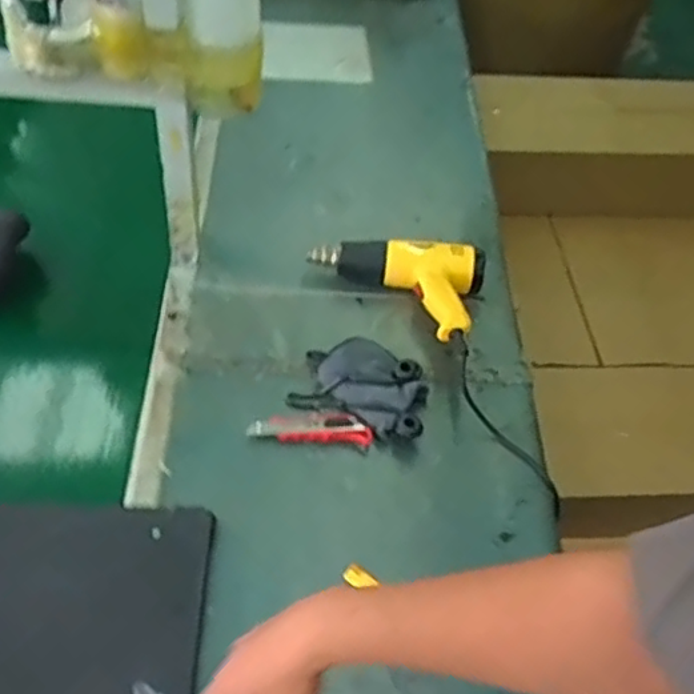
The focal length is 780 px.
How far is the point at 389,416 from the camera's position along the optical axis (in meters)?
1.050

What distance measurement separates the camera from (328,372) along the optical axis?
110.6 centimetres

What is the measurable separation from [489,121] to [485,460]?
1.288 metres

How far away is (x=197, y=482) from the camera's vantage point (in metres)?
0.988

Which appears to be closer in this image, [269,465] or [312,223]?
[269,465]

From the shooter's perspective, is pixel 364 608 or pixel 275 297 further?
pixel 275 297

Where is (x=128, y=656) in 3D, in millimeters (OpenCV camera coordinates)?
(-229, 324, 823)

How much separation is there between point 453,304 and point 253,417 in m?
0.327

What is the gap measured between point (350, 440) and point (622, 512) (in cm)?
83.7

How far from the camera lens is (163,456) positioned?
3.290 feet

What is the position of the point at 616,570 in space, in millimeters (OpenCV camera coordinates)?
(174, 144, 502)

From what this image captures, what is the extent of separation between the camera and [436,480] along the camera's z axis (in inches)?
41.25

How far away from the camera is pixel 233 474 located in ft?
3.260

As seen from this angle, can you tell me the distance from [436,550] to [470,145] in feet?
2.615

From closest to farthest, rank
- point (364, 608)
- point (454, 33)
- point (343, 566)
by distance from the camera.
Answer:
point (364, 608)
point (343, 566)
point (454, 33)

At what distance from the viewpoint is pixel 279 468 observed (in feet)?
3.307

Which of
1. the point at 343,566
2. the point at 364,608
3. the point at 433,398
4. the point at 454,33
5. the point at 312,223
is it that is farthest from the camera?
the point at 454,33

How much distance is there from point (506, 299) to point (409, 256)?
193 mm

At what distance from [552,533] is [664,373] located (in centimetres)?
105.7

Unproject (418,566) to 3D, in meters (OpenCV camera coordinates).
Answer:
(0.088, 0.270, 0.958)

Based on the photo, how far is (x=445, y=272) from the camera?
3.939 feet

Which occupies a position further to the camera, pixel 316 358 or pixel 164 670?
pixel 316 358

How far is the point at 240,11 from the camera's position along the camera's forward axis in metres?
0.976
